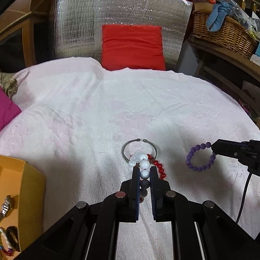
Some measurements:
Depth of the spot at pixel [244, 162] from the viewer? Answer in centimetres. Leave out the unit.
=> 9
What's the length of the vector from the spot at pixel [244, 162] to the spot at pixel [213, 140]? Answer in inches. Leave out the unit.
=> 7
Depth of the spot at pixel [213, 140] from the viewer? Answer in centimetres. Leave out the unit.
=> 26
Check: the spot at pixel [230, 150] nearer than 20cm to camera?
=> yes
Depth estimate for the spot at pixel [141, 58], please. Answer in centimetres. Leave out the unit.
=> 66
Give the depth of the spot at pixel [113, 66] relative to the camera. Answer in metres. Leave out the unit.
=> 0.64
